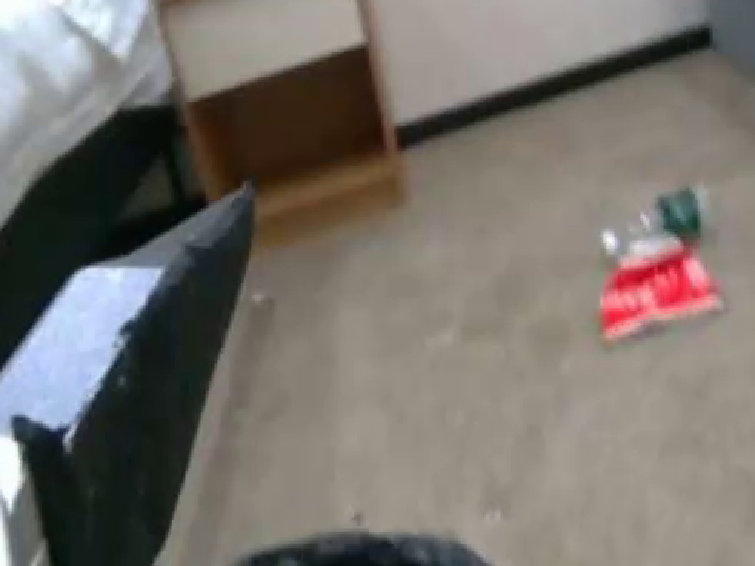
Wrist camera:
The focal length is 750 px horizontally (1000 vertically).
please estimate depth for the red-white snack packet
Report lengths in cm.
106.9 centimeters.

